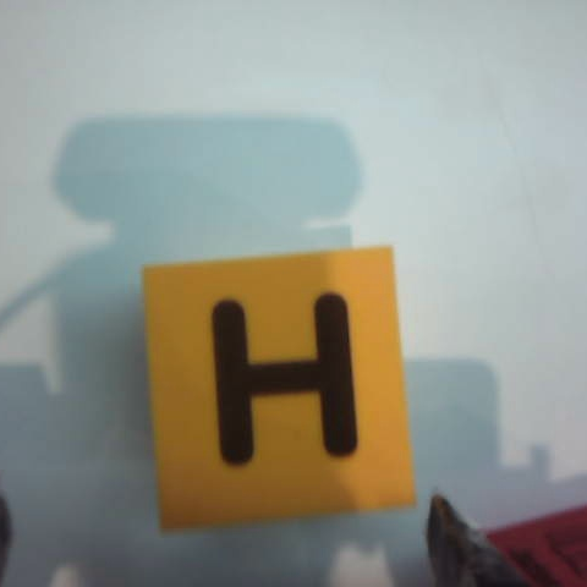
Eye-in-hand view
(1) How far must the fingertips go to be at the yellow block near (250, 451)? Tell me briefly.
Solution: 0.013m, roughly.
